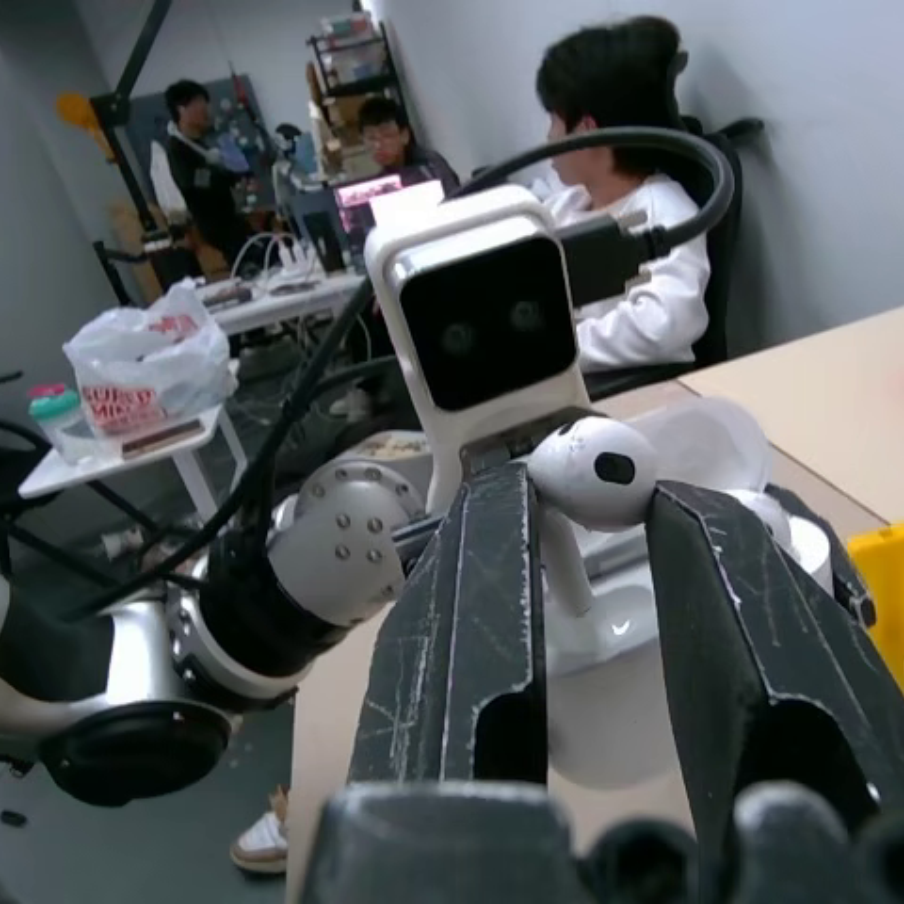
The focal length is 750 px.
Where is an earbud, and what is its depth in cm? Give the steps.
Pixel: (594, 469)
Edges: (576, 520), (609, 420)
Apparent span = sqrt((609 - 576)^2 + (520 - 420)^2) = 105 px
Real span ≈ 1.5 cm
Depth = focal length * real span / apparent span = 750 * 1.5 / 105 = 10.7 cm
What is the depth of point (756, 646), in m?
0.063
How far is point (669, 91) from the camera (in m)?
1.121
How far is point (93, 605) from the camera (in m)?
0.319
